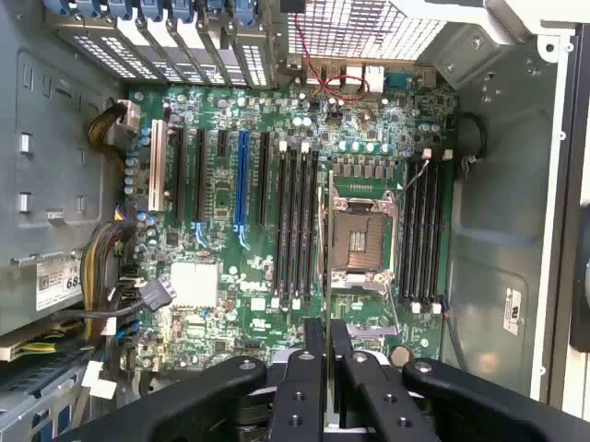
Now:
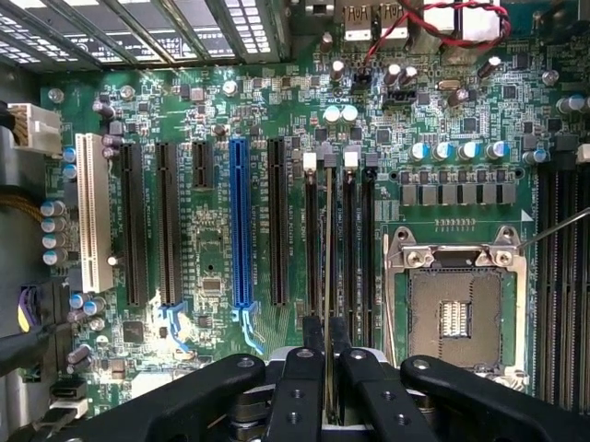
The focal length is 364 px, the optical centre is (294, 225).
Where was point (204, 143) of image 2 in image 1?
[225, 131]
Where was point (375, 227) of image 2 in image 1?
[316, 186]
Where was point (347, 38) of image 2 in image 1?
[308, 81]
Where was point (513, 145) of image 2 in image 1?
[395, 147]
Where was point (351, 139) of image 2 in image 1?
[307, 136]
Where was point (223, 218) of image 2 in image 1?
[231, 175]
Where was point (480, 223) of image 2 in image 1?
[374, 188]
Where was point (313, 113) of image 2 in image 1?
[287, 120]
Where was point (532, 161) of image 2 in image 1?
[404, 156]
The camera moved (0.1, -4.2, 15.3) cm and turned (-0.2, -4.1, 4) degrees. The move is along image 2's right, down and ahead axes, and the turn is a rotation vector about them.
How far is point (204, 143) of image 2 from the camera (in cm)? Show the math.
In image 1: (225, 131)
Lens distortion: small
With the camera's turn undone = (225, 131) rotated by (0.2, 4.1, -4) degrees = (245, 135)
Disparity in x = 245 - 204 = 41 px
Pixels from centre = 245 - 294 = -49 px
Depth = (focal length * move right - pixels from centre * move ahead) / disparity = (364 * 0.1 - (-49) * 15.3) / 41 = (36.4 - (-749.7)) / 41 = 786.1 / 41 = 19.2 cm
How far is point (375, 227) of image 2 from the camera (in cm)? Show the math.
In image 1: (316, 186)
Lens distortion: small
With the camera's turn undone = (316, 186) rotated by (0.2, 4.1, -4) degrees = (339, 182)
Disparity in y = 182 - 227 = -45 px
Pixels from centre = 182 - 225 = -43 px
Depth = (focal length * move down - pixels from centre * move ahead) / disparity = (364 * (-4.2) - (-43) * 15.3) / (-45) = (-1528.8 - (-657.9)) / (-45) = -870.9 / (-45) = 19.4 cm
